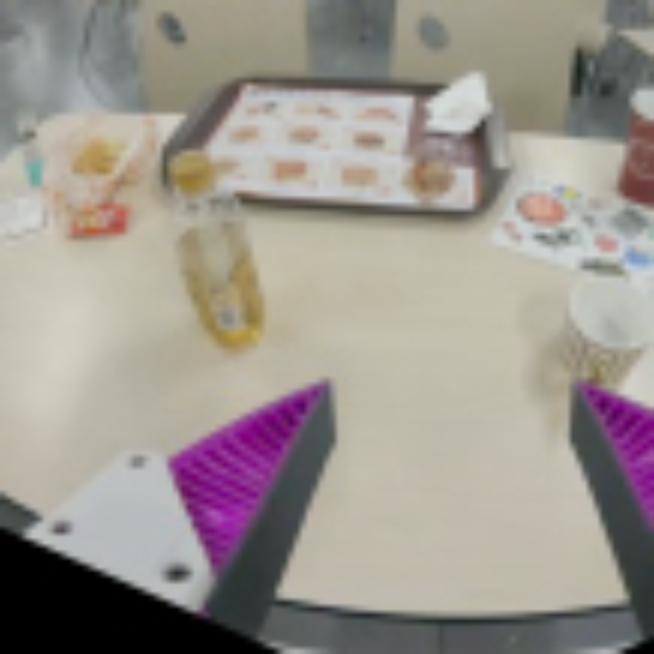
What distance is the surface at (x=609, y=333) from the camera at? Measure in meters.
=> around 0.406 meters
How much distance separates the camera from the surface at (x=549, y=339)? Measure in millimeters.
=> around 439 millimeters
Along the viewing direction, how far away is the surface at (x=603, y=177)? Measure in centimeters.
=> around 57.1 centimeters
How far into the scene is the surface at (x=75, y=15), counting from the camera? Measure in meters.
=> around 3.553 meters
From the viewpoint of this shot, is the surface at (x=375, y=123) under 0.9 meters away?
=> yes
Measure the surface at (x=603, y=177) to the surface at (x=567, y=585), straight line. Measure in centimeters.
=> around 49.6 centimeters
